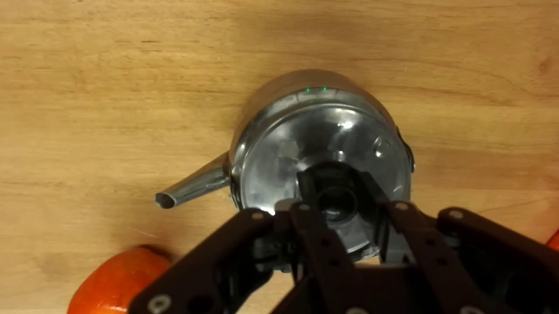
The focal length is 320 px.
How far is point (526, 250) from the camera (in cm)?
10.0
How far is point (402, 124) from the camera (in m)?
0.257
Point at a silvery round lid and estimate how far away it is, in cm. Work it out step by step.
Pixel: (330, 127)
Opposite edges: (245, 155), (400, 139)
Size in the image = √((400 − 245)² + (155 − 139)²) = 156 px
Actual size ≈ 8.3 cm
Depth = focal length × actual size ÷ size in the image = 320 × 8.3 ÷ 156 = 17.0 cm
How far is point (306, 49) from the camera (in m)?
0.229
